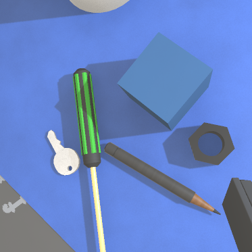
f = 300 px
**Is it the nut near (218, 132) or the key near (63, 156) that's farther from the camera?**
the key

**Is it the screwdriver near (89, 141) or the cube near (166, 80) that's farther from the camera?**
the screwdriver

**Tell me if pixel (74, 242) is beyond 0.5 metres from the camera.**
no

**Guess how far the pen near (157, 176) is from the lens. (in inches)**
8.3 inches

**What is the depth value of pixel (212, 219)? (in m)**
0.207 metres

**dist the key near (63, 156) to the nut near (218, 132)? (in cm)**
11.6 centimetres

